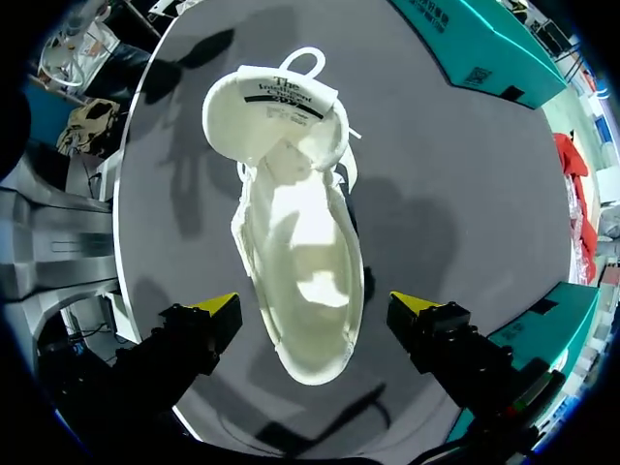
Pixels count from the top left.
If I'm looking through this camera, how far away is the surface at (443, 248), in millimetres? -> Approximately 210 mm.
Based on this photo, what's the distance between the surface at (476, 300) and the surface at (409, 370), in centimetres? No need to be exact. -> Approximately 13 cm.
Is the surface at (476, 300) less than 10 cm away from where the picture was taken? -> No.
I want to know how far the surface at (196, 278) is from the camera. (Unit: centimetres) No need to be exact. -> Approximately 24 cm.
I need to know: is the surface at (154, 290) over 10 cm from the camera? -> Yes.
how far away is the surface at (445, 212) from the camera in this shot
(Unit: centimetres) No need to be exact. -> Approximately 21 cm.
